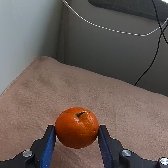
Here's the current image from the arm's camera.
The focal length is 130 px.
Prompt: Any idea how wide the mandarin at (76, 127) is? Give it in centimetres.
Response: 3.8

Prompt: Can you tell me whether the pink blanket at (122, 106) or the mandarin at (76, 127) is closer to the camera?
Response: mandarin

